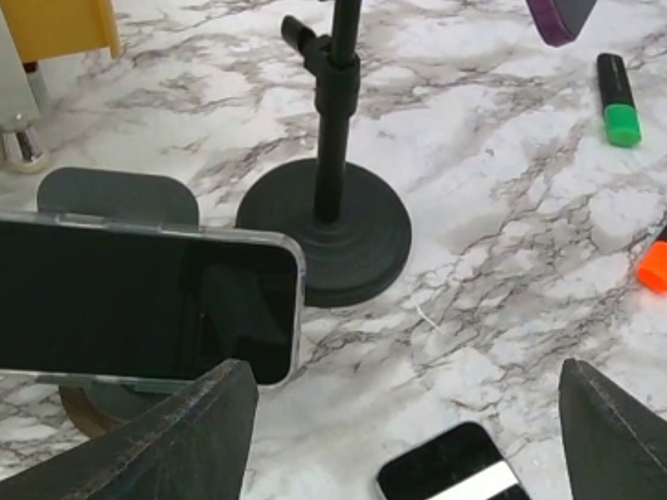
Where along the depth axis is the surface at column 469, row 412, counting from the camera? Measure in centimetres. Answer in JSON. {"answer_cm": 41}
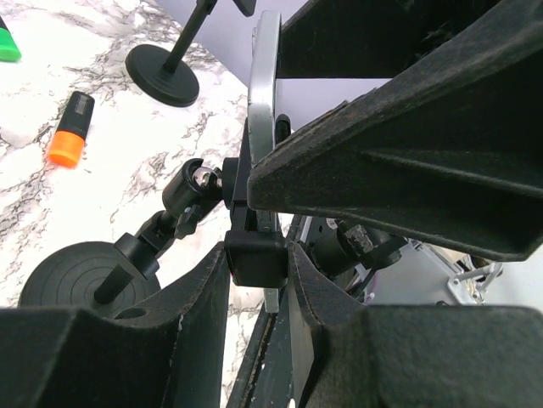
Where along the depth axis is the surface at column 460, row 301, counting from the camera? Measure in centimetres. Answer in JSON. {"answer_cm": 76}
